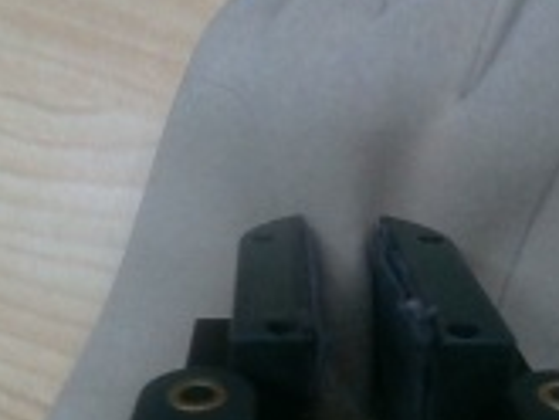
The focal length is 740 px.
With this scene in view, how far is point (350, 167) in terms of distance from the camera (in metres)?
0.104

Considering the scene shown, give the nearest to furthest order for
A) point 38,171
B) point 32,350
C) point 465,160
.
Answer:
point 465,160, point 32,350, point 38,171

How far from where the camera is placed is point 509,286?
10.1cm

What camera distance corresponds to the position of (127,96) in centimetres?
17.5

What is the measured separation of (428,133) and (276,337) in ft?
0.137

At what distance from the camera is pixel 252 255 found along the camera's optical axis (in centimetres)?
9.4

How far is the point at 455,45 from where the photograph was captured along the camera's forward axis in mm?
104

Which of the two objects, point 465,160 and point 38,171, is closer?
point 465,160

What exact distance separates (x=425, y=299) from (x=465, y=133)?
1.19 inches

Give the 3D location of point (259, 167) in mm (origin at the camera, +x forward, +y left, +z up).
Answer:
(111, 3, 6)

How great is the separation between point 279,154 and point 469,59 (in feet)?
0.097

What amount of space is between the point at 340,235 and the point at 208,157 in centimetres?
2.6

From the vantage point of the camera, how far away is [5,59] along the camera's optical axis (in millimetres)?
186

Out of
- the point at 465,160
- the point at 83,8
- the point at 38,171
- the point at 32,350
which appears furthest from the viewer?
the point at 83,8

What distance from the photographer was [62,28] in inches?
7.45

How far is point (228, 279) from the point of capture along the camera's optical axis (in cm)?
10.5

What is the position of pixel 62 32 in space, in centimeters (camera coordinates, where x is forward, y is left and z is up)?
(18.9, 5.5, 4.5)

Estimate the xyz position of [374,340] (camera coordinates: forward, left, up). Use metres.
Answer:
(0.093, -0.012, -0.017)

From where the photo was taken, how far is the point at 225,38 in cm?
12.5

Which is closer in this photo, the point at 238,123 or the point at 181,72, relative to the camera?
the point at 238,123

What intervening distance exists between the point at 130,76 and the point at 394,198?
9.6cm

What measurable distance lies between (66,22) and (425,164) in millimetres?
123
